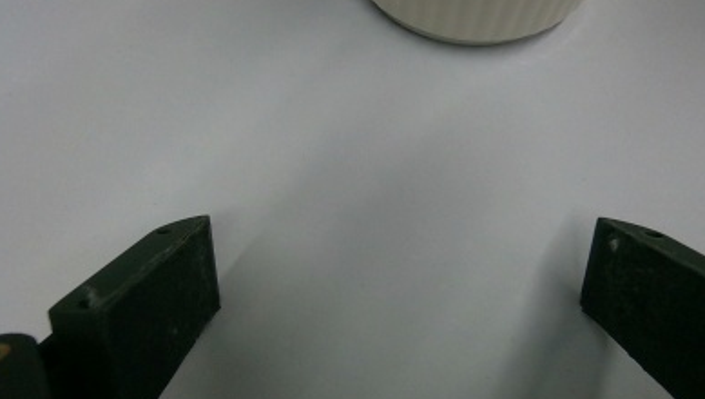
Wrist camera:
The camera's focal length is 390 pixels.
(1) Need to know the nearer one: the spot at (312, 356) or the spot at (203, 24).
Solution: The spot at (312, 356) is nearer the lens.
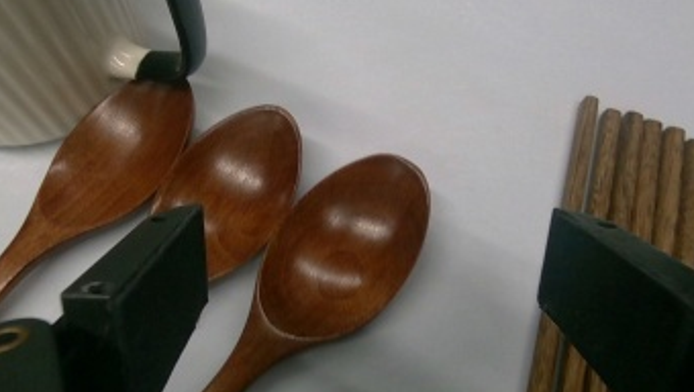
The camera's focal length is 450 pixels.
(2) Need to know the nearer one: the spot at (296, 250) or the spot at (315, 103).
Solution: The spot at (296, 250) is nearer the lens.
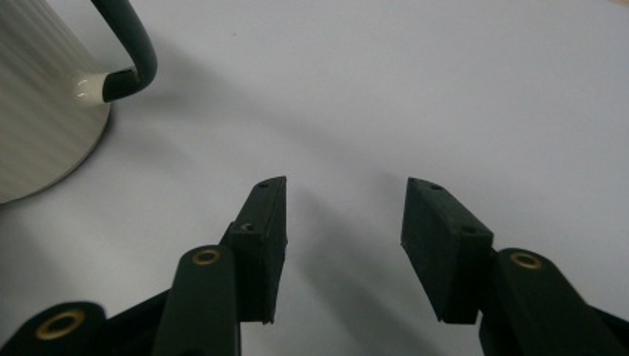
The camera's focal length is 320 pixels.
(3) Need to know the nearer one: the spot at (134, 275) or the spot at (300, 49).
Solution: The spot at (134, 275) is nearer the lens.
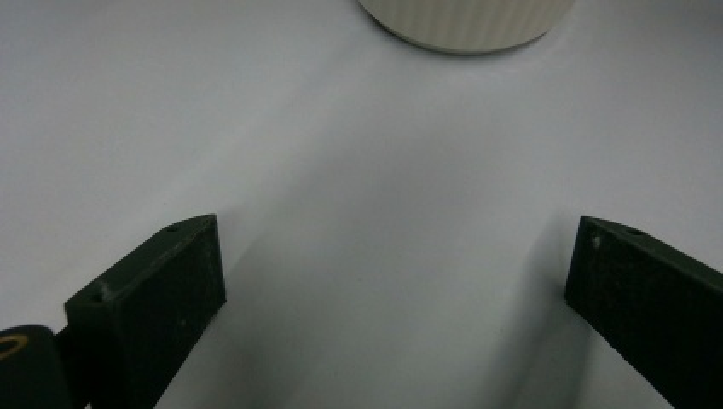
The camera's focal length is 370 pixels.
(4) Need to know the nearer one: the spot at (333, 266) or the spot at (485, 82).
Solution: The spot at (333, 266) is nearer the lens.
